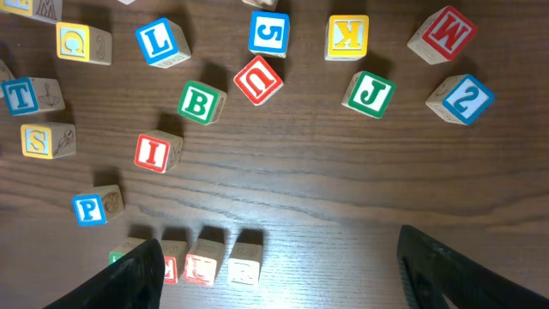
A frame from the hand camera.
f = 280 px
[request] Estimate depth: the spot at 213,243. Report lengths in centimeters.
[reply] 28.9 centimeters.
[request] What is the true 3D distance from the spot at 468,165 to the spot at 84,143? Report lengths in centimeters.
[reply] 37.7 centimeters.
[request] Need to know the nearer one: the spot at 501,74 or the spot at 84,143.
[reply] The spot at 501,74.
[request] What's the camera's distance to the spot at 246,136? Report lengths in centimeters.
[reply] 26.8 centimeters.
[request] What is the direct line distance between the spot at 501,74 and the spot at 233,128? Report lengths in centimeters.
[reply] 24.0 centimeters.
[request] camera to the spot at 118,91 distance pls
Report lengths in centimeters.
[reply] 27.1 centimeters.
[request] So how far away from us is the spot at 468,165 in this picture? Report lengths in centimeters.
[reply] 25.4 centimeters.
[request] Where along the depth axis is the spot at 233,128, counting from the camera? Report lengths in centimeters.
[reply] 26.8 centimeters.
